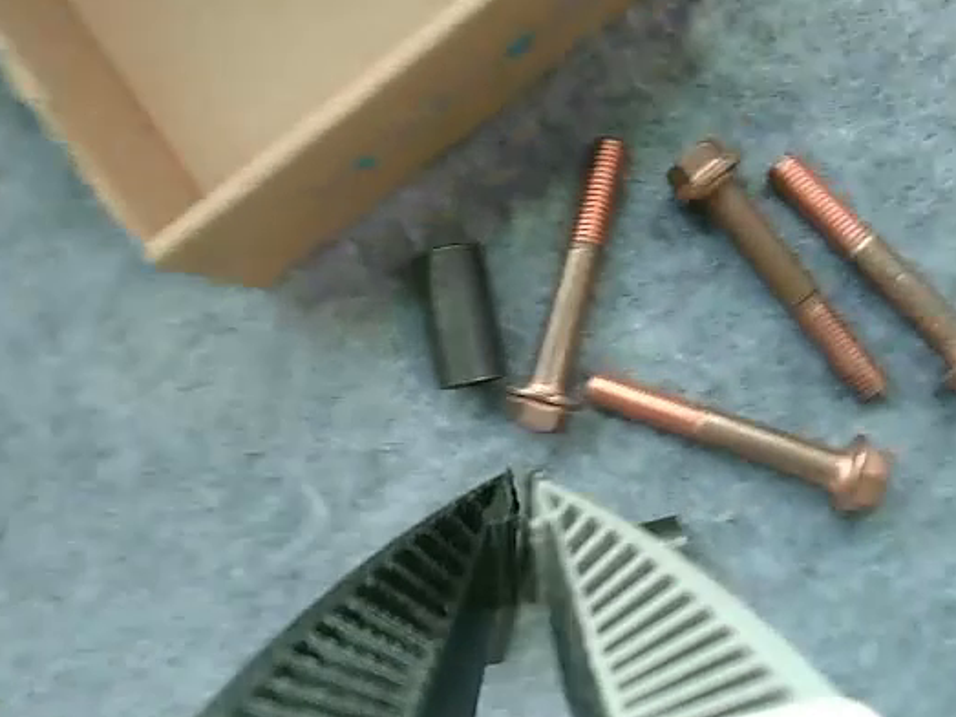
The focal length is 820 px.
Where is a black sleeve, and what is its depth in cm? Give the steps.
Position in the image: (457, 311)
Edge pixels: (449, 244), (473, 385)
Apparent span = √((473 - 449)² + (385 - 244)²) = 143 px
Physical span ≈ 3.5 cm
Distance = focal length · physical span / apparent span = 820 · 3.5 / 143 = 20.1 cm
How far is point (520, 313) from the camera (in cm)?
21.4
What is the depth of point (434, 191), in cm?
21.8
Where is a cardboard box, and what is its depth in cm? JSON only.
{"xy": [348, 121], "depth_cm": 17.1}
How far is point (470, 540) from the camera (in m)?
0.115
